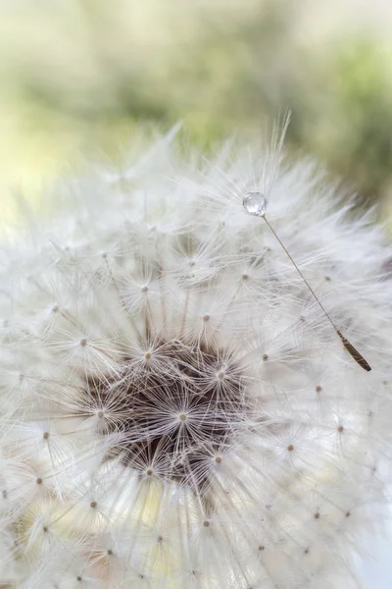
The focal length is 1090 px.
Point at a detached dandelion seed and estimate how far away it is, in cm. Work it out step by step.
Pixel: (259, 210)
Edge pixels: (249, 192), (367, 371)
Apparent span = sqrt((367 - 249)^2 + (371 - 192)^2) = 214 px
Physical span ≈ 1.3 cm
Depth = focal length * physical span / apparent span = 1090 * 1.3 / 214 = 6.6 cm
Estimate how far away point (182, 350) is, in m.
0.07
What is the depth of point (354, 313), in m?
0.07
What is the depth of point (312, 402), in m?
0.07
